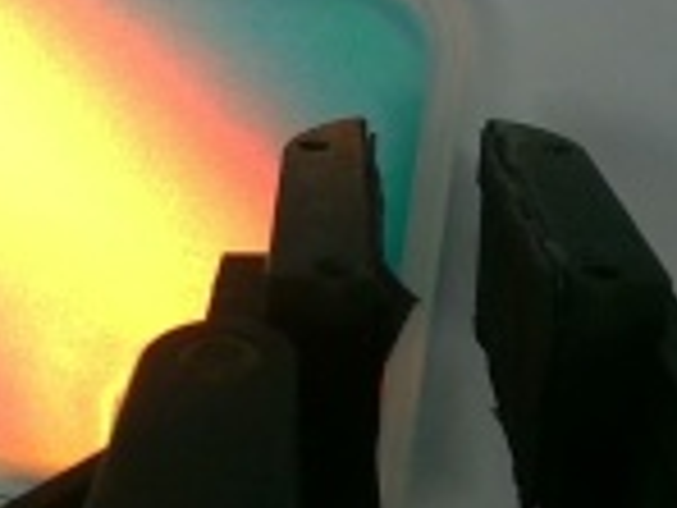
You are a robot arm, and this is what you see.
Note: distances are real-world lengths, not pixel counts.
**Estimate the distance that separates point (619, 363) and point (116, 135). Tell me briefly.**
Between point (619, 363) and point (116, 135), the distance is 7.1 cm.

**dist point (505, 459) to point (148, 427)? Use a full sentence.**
Point (148, 427) lies at a distance from point (505, 459) of about 6.7 cm.

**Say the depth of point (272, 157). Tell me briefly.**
Looking through the camera, point (272, 157) is about 12.0 cm away.

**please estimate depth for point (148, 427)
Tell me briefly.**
Measured from the camera, point (148, 427) is 6.5 cm away.

